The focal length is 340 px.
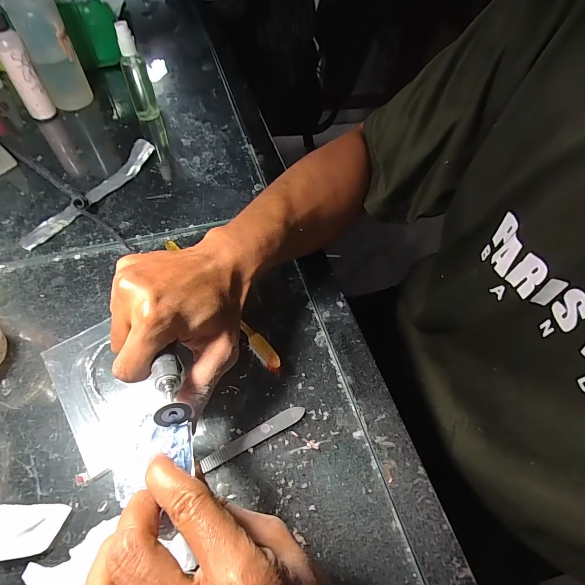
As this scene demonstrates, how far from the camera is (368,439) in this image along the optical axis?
0.266 m

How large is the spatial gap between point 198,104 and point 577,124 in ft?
1.595

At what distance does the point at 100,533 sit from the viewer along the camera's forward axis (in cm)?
20.0

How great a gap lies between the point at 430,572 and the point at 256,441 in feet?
0.473

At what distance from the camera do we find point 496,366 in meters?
0.294

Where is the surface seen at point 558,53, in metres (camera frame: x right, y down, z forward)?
(0.150, -0.134, 0.223)

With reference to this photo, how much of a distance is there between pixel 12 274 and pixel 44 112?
30.2cm

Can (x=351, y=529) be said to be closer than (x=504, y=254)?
Yes

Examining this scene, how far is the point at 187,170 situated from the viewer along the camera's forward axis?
44.3 centimetres

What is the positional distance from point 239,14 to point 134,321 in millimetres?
917

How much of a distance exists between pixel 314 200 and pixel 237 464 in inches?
9.52

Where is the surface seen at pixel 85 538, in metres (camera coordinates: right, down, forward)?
(-0.143, 0.170, 0.202)

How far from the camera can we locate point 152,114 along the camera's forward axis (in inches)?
20.12

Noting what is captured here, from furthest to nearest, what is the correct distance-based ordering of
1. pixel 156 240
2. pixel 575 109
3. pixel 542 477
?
pixel 156 240 > pixel 542 477 > pixel 575 109

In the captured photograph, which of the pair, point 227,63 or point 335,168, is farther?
point 227,63

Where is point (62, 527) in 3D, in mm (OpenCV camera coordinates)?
(-164, 168, 208)

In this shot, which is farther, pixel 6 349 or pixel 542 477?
pixel 6 349

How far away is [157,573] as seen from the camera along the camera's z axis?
114 mm

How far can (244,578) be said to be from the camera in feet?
0.373

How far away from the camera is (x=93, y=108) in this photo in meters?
0.552

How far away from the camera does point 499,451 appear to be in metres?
0.285

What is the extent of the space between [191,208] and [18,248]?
19.8cm

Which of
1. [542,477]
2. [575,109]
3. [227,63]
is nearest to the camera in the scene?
[575,109]
